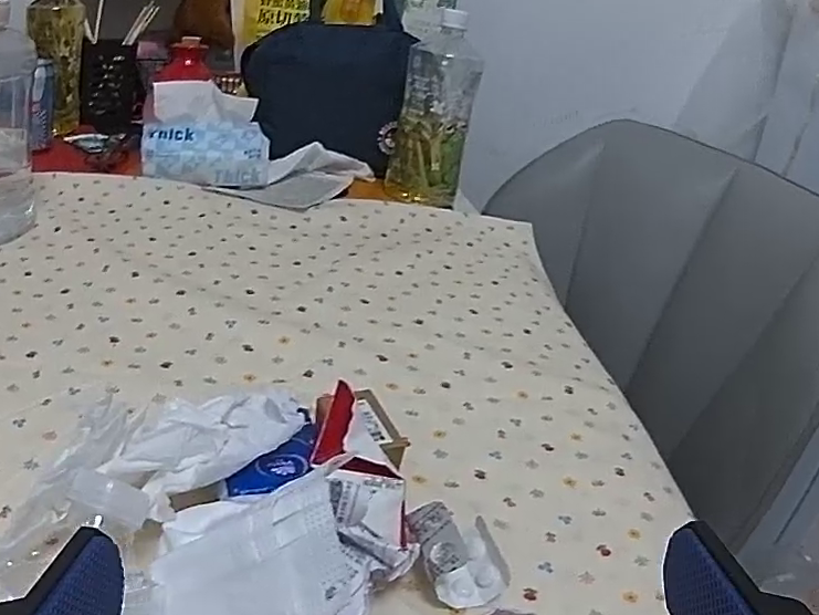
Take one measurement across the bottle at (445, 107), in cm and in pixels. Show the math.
True size ≈ 7.8 cm
Opposite edges: (405, 99), (472, 113)
Apparent size = √((472 − 405)² + (113 − 99)²) = 68 px
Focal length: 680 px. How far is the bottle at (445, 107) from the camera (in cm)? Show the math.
Depth = focal length × true size / apparent size = 680 × 7.8 / 68 = 78.0 cm
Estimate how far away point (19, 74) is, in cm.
46.3
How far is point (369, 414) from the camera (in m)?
0.352
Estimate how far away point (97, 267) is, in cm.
49.6
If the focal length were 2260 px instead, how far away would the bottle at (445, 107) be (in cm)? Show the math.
Depth = focal length × true size / apparent size = 2260 × 7.8 / 68 = 259.2 cm
